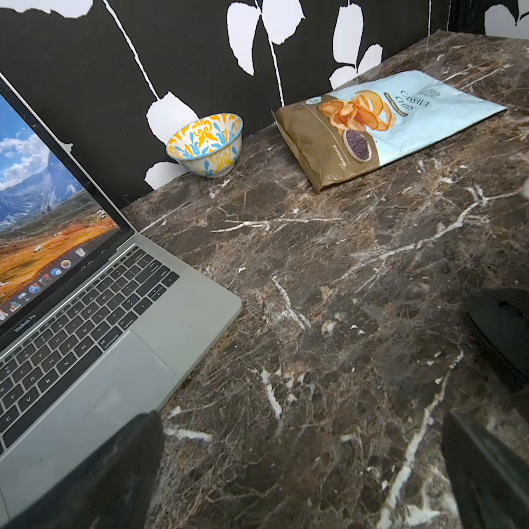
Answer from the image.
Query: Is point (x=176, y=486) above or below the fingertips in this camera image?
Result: Point (x=176, y=486) appears below the fingertips in the camera image.
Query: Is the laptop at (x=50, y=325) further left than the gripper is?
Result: yes
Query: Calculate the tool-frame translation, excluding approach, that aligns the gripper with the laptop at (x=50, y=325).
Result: The gripper should go 28.2 cm to the left and 12.8 cm down.
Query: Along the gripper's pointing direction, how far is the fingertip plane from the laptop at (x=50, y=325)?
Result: 20.4 cm more.
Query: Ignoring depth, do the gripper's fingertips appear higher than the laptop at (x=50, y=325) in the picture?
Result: No.
